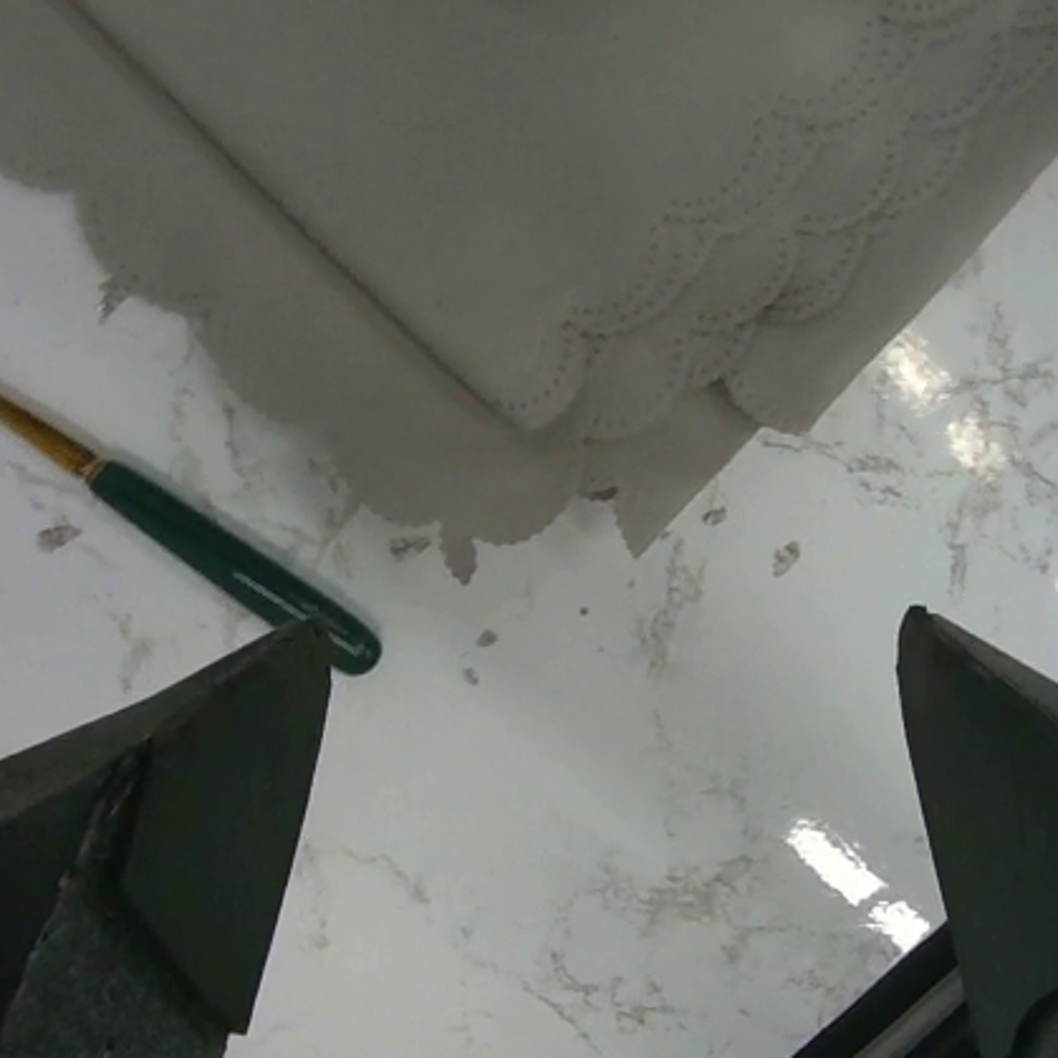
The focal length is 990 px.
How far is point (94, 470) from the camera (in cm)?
23.3
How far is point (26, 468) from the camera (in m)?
0.24
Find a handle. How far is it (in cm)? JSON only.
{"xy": [284, 599], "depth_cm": 24.9}
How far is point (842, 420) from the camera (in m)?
0.27
